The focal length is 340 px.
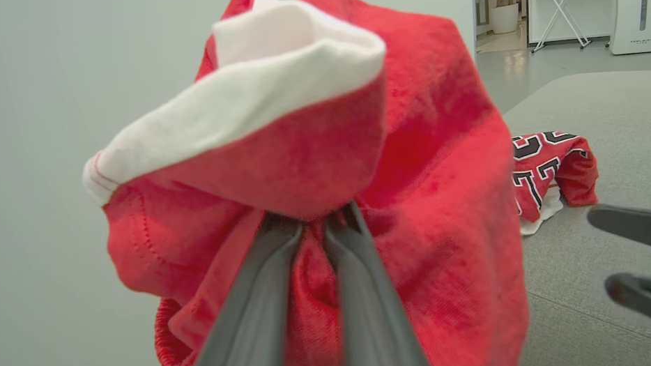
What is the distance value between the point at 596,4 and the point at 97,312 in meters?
4.340

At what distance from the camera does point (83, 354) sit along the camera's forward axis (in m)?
0.523

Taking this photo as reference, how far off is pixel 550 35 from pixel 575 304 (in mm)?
4154

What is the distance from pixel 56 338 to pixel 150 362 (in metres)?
0.170

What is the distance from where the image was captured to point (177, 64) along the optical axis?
554 mm

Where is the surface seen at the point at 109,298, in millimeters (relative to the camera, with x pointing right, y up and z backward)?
(-351, -189, -538)

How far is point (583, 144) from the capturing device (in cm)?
43.0

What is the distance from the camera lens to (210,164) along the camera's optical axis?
0.244ft

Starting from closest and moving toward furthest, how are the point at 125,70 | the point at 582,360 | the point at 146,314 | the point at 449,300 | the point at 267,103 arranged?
the point at 267,103 → the point at 449,300 → the point at 582,360 → the point at 125,70 → the point at 146,314

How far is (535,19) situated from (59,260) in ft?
14.475

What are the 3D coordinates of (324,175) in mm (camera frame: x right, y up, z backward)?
(0, 2, -73)

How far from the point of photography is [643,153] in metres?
0.553

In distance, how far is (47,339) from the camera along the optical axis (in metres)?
0.482

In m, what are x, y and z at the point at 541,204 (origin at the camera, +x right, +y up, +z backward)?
(0.266, -0.026, -0.438)

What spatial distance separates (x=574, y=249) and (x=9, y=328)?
29.49 inches

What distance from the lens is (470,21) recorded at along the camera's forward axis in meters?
1.261

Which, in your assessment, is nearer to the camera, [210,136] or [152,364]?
[210,136]

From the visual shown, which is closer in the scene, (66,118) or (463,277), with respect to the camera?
(463,277)

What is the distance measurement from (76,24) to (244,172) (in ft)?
1.786

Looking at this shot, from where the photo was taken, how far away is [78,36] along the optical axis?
0.445 meters

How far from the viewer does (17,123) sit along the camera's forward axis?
16.31 inches

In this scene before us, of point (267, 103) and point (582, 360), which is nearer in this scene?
point (267, 103)

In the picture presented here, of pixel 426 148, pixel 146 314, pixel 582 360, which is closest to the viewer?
pixel 426 148
